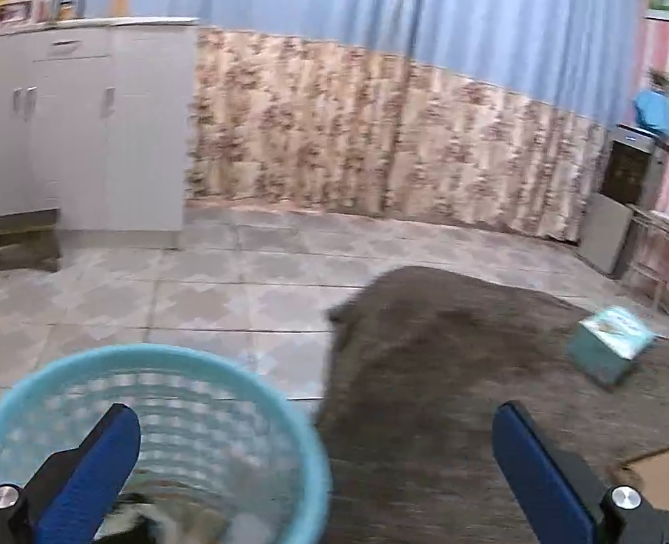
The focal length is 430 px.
deeper of pixel (218, 486) and pixel (545, 39)	Pixel (545, 39).
pixel (498, 119) distance from viewpoint	8.0ft.
pixel (473, 65) distance to camera	7.4ft.
